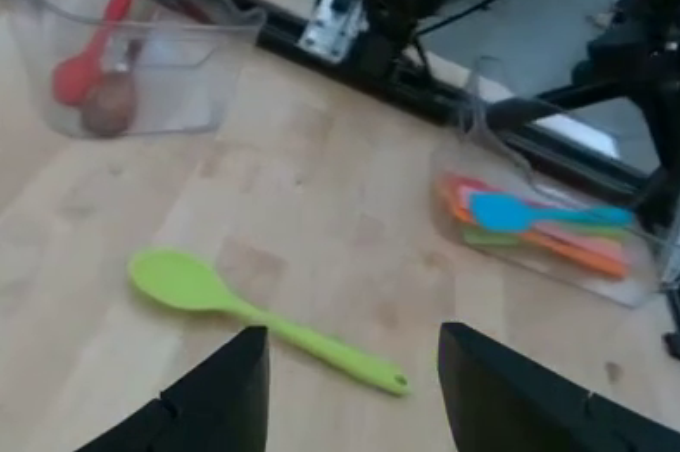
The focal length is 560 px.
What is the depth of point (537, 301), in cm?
48.7
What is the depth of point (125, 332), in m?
0.340
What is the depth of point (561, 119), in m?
0.700
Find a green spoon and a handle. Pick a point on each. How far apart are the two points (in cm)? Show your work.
Green spoon: at (173, 275), depth ≈ 36.4 cm
Handle: at (371, 370), depth ≈ 36.8 cm
Gap in the image plane ≈ 14.4 cm
Depth gap = 36.8 - 36.4 = 0.4 cm
Straight-line distance = sqrt(gap in the image plane^2 + depth gap^2) = sqrt(14.4^2 + 0.4^2) = 14.4 cm
